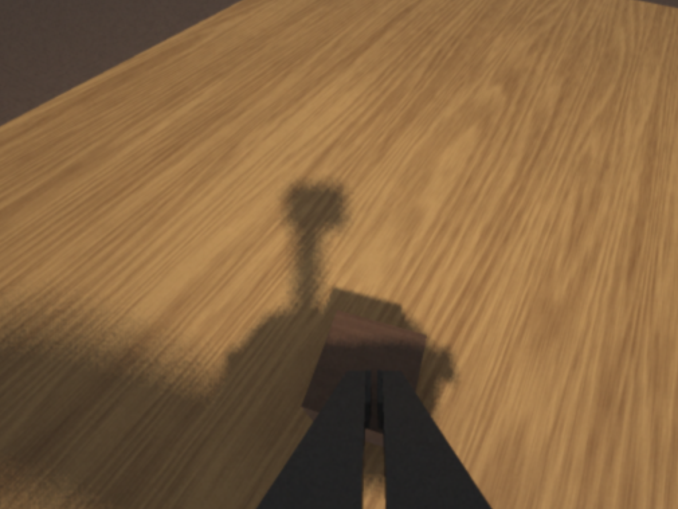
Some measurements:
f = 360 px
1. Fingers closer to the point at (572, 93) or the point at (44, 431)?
The point at (44, 431).
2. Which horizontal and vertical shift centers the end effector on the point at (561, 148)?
Right 13.2 cm; up 7.4 cm.
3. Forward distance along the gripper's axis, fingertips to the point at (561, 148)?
Roughly 15.4 cm.
